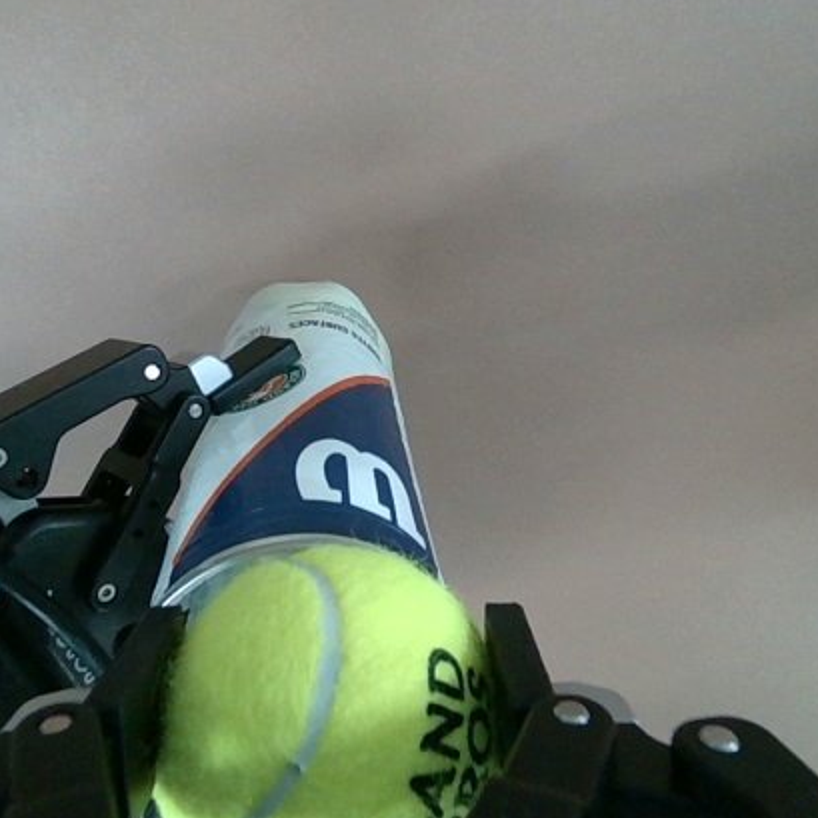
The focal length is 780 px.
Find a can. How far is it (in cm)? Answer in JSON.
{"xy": [307, 467], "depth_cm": 18.1}
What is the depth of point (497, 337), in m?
0.432
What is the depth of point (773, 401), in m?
0.428
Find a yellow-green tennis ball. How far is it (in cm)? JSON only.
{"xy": [329, 691], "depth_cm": 11.5}
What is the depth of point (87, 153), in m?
0.415
